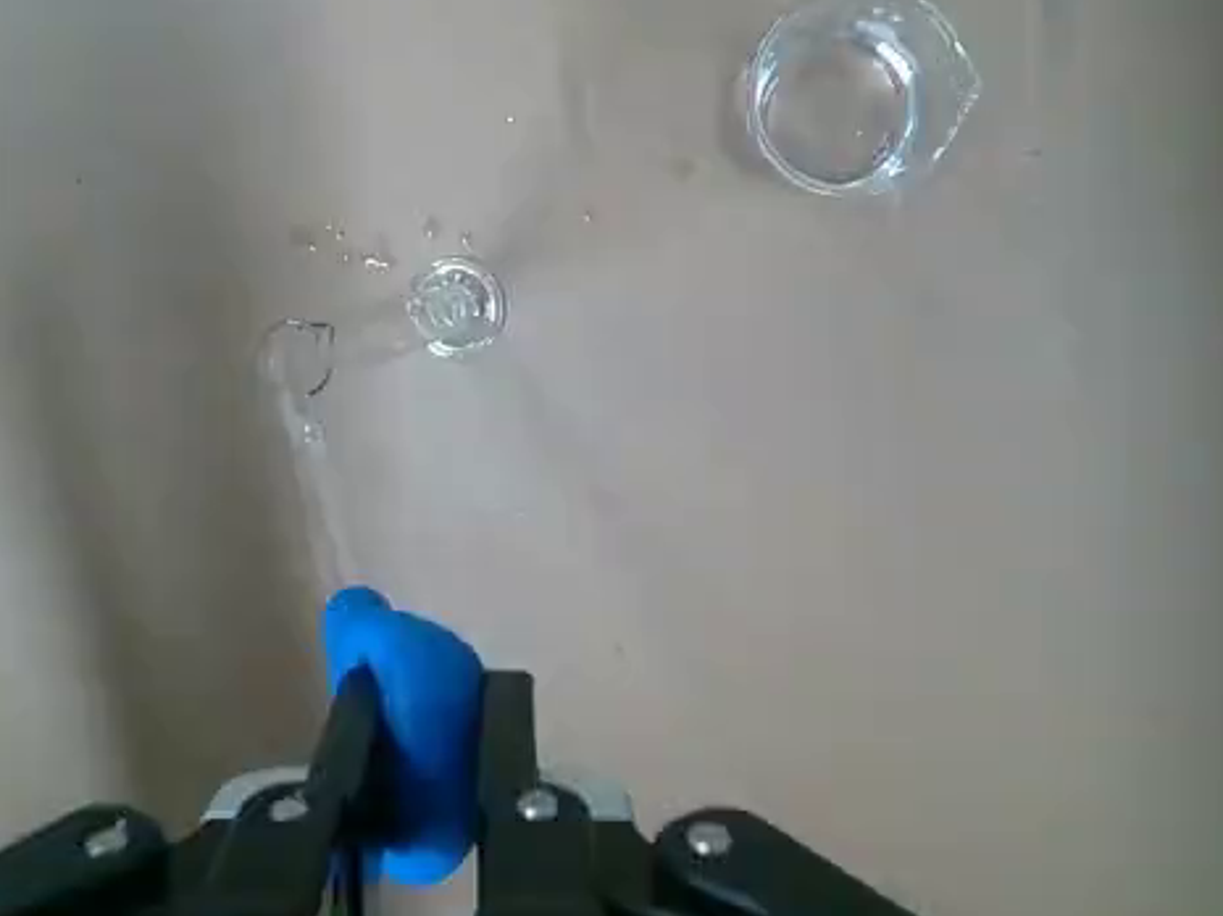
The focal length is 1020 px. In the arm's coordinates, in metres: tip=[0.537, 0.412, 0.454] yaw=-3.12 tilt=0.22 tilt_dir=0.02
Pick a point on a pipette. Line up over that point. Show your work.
Pipette: pixel (395, 688)
Spot straight below the gripper: (442, 719)
Offset right in the image ≈ -0.003 m
Offset up in the image ≈ 0.012 m
Image right, in the arm's axes = (cos(yaw), sin(yaw)) = (cos(-3.12), sin(-3.12)) = (-1.000, -0.022)
Image up, in the arm's axes = (-sin(yaw), cos(yaw)) = (0.022, -1.000)
Move = offset right * image right + offset up * image up = -0.003 * (-1.000, -0.022) + 0.012 * (0.022, -1.000) = (0.003, -0.012) m
Target = tip + move = (0.537, 0.412) + (0.003, -0.012) = (0.540, 0.400) m
Distance to move = sqrt(0.003^2 + (-0.012)^2) = 0.012 m
Lined up before the move (within 0.02 m)? 0.012 < 0.02, so yes
